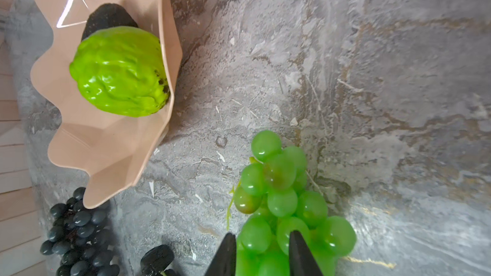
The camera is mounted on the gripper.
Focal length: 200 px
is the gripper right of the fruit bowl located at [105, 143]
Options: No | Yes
Yes
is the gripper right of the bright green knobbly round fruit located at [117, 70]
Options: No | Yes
Yes
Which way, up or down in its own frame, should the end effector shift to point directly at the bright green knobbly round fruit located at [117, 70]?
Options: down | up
up
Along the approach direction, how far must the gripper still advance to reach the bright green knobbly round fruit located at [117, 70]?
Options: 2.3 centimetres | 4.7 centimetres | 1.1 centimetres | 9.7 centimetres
9.7 centimetres
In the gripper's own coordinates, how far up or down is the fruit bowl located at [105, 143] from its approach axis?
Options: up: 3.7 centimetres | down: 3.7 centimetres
down: 3.7 centimetres
